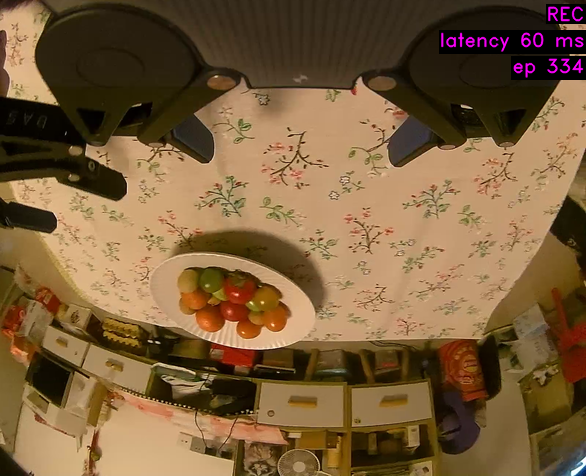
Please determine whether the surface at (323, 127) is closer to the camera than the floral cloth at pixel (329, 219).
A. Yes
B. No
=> A. Yes
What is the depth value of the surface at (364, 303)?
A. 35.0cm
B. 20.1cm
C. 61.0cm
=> A. 35.0cm
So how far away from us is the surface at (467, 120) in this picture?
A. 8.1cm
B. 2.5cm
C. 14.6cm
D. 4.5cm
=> A. 8.1cm
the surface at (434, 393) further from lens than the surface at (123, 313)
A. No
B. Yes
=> B. Yes
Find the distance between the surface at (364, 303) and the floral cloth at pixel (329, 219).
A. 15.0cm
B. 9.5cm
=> A. 15.0cm
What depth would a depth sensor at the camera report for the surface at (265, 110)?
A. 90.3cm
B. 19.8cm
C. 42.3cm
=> B. 19.8cm
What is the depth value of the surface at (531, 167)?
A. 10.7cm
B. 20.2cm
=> B. 20.2cm
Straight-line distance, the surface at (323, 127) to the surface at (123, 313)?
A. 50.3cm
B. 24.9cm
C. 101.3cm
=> A. 50.3cm
